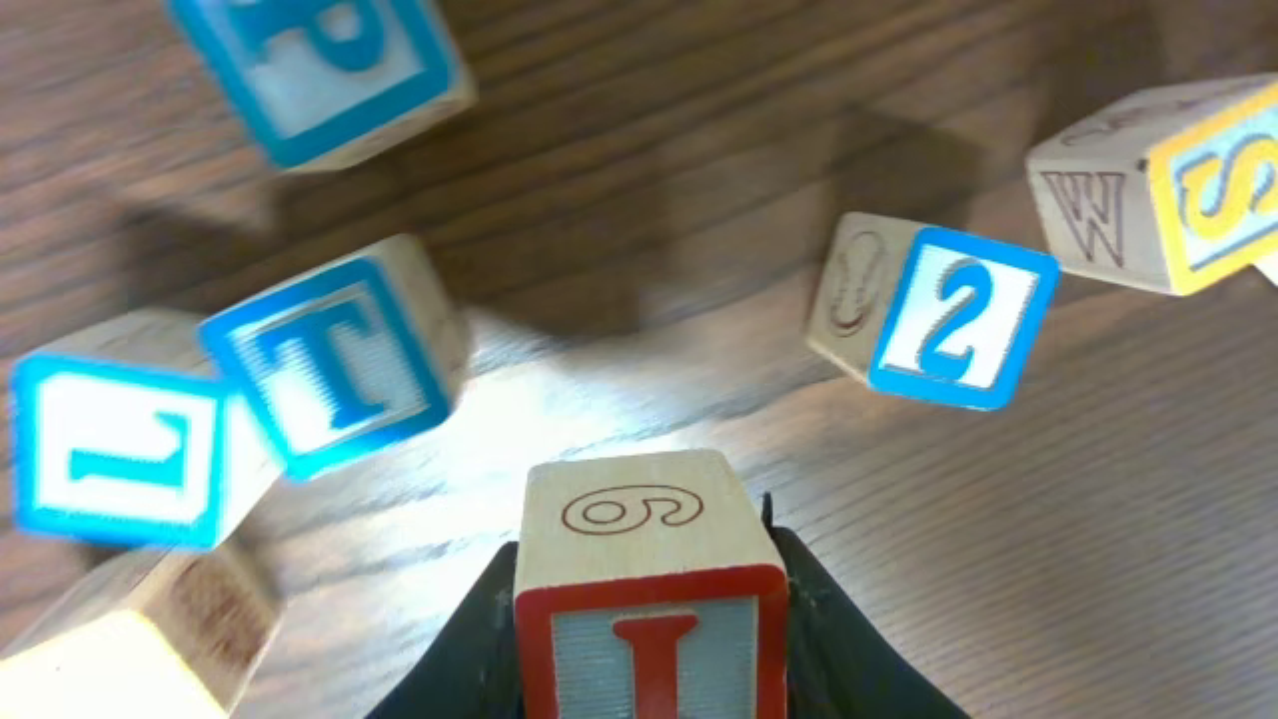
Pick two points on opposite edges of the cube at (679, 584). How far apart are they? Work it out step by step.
Actual size: about 3.0 cm
Opposite edges: (516, 584), (785, 584)
Apparent size = 785 - 516 = 269 px
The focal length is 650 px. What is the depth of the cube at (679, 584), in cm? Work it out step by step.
Distance from the camera = focal length * actual size / apparent size = 650 * 3.0 / 269 = 7.2 cm
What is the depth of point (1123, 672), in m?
0.188
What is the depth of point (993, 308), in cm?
11.4
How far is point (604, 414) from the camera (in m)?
0.142
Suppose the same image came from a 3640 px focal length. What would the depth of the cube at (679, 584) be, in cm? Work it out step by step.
Distance from the camera = focal length * actual size / apparent size = 3640 * 3.0 / 269 = 40.6 cm
